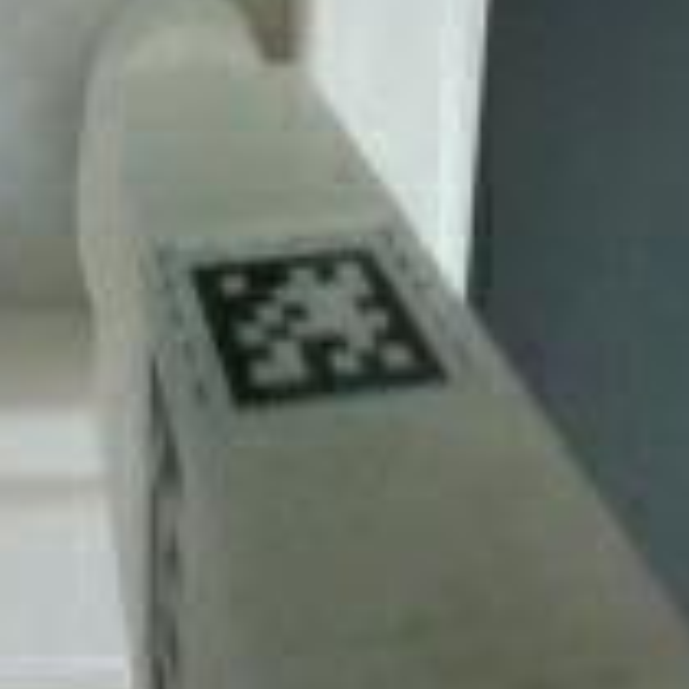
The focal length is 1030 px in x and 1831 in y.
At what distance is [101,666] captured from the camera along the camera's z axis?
17.0 cm

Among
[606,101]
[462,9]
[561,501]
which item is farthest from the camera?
[606,101]

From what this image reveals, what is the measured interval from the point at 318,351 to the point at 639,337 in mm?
128

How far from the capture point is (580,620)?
7.5 centimetres

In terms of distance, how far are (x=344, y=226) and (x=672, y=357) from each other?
11.8cm

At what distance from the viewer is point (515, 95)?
0.194 m

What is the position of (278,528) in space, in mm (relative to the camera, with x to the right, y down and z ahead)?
(-5, 8, 78)

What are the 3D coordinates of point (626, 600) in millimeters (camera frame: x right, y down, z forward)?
(20, 10, 77)

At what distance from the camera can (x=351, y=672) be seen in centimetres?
6.9

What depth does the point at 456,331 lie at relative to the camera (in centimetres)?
10.1

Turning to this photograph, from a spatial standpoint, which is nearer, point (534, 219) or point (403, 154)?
point (403, 154)

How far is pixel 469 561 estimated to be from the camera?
7.8cm

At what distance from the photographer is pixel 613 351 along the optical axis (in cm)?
20.9

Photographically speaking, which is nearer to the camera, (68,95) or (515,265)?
(68,95)

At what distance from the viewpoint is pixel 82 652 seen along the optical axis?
0.169m

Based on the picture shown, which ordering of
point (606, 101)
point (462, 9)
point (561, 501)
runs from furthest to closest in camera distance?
point (606, 101)
point (462, 9)
point (561, 501)

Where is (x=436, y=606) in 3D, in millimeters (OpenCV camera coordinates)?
(6, 10, 75)

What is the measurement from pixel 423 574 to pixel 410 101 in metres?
0.090

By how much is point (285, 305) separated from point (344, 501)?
0.022 m

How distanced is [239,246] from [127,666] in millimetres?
77

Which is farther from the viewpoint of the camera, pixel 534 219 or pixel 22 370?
pixel 534 219

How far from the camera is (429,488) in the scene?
0.275 ft

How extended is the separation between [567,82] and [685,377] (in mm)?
44
